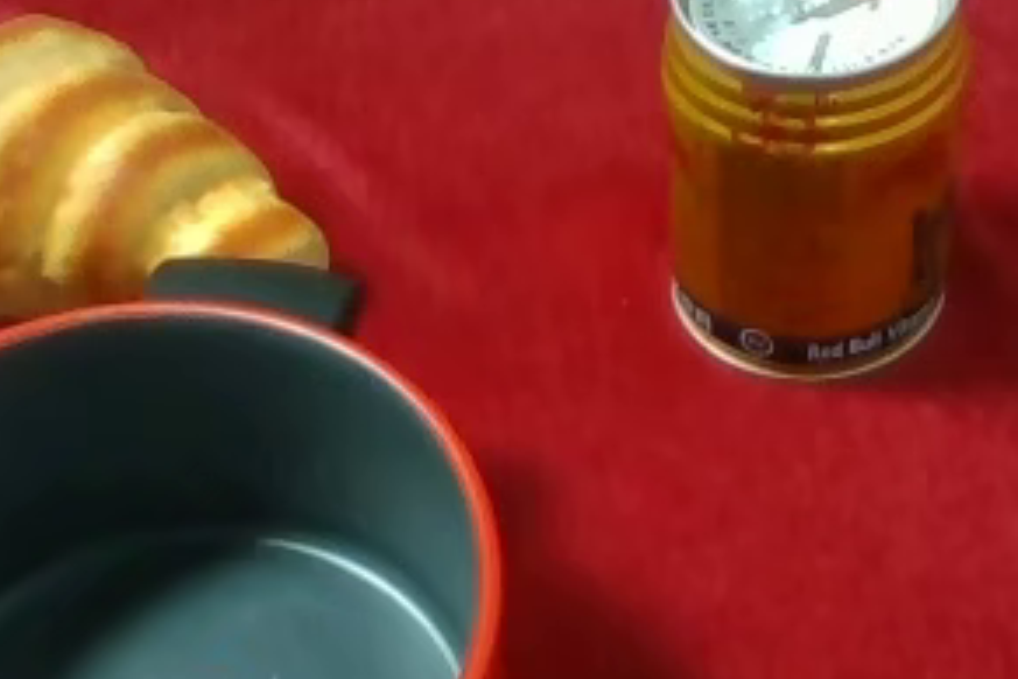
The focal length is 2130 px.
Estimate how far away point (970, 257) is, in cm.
51.4
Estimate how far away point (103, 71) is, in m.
0.526
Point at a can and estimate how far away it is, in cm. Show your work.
Location: (816, 40)
Endpoints: (673, 134), (960, 134)
Apparent size = 960 − 673 = 287 px
Physical size ≈ 6.0 cm
Distance = focal length × physical size / apparent size = 2130 × 6.0 / 287 = 44.5 cm
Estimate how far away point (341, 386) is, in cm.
42.6
